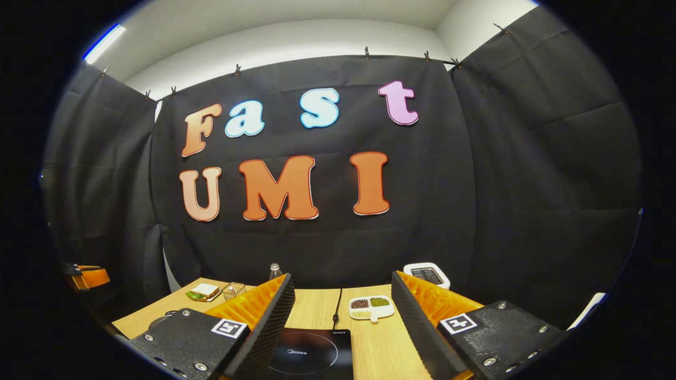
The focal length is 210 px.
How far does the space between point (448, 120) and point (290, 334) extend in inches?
50.42

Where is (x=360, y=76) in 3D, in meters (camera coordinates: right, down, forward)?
(0.126, -0.723, 0.961)

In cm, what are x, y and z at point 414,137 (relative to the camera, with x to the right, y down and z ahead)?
(38.7, -30.0, 94.1)

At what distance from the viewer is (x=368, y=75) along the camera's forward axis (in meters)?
0.961

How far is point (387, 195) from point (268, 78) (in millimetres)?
1005

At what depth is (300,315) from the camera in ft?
1.998

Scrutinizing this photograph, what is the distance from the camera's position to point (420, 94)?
951mm

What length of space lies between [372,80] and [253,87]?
0.686m

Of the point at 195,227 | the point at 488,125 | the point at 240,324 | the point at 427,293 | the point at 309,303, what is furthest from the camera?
the point at 195,227

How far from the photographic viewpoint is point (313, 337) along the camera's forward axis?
0.426 meters

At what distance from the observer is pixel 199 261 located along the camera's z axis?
99.0 centimetres

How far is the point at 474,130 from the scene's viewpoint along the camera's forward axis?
2.956 feet

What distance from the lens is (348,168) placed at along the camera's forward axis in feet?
3.088

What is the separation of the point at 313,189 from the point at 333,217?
6.96 inches

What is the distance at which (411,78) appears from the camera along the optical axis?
37.70 inches

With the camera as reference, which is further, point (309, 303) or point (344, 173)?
point (344, 173)

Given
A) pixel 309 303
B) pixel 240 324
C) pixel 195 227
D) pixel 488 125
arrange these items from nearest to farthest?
1. pixel 240 324
2. pixel 309 303
3. pixel 488 125
4. pixel 195 227

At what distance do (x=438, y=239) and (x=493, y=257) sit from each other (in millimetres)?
348

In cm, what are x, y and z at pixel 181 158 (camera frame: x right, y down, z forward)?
(-95.4, -21.7, 93.8)

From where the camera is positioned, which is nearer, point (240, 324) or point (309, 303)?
point (240, 324)

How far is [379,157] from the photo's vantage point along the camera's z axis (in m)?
0.938

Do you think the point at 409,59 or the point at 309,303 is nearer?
the point at 309,303

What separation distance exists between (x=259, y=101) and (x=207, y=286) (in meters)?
1.104
